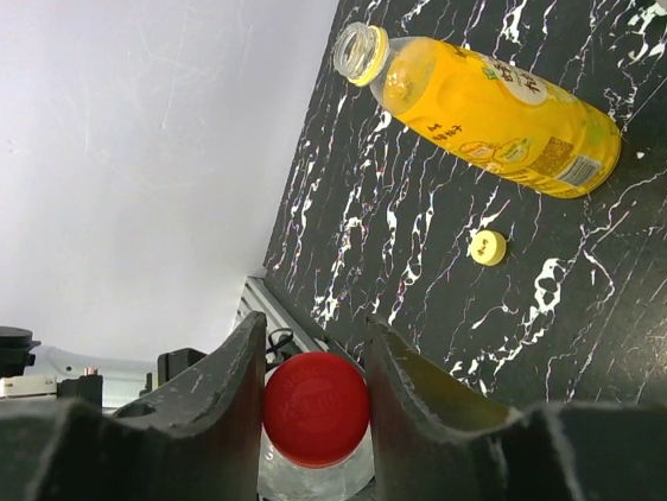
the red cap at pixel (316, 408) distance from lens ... 12.2 cm
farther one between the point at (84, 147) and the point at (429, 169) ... the point at (84, 147)
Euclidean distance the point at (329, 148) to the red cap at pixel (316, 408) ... 61.3 cm
